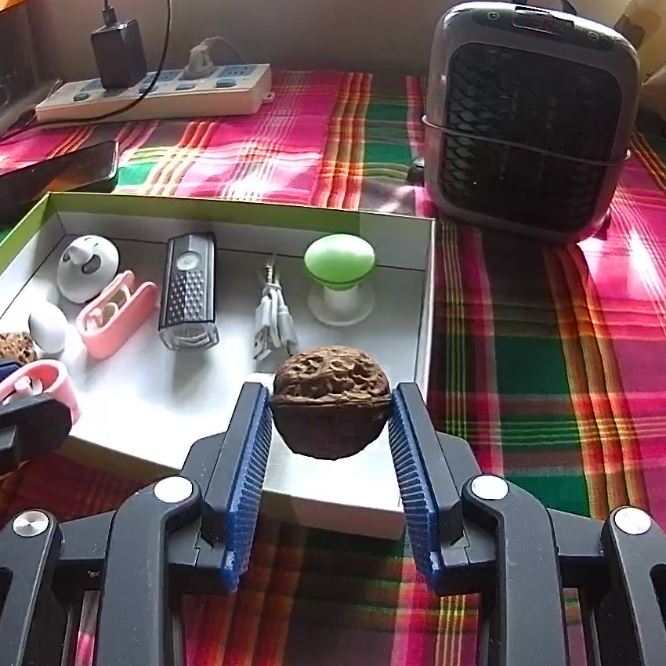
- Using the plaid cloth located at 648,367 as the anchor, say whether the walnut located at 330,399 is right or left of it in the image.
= left
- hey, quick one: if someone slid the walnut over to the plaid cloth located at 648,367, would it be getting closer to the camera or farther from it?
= farther
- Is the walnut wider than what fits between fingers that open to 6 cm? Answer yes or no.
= no
